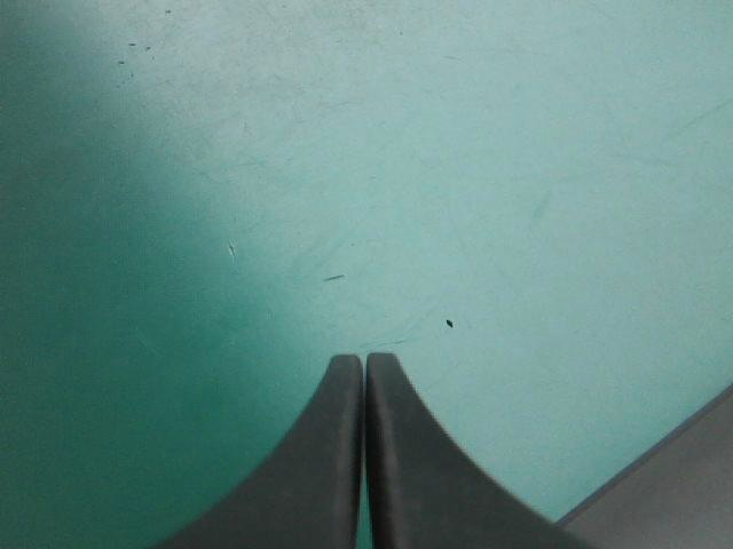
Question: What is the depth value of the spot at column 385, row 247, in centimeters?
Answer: approx. 26.5 cm

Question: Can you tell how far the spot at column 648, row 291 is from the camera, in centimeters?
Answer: approx. 25.0 cm

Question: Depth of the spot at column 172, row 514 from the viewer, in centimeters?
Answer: approx. 22.9 cm

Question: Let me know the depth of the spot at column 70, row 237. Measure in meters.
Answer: approx. 0.278 m

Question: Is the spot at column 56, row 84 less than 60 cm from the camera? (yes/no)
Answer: yes

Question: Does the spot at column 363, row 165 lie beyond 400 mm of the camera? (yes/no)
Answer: no

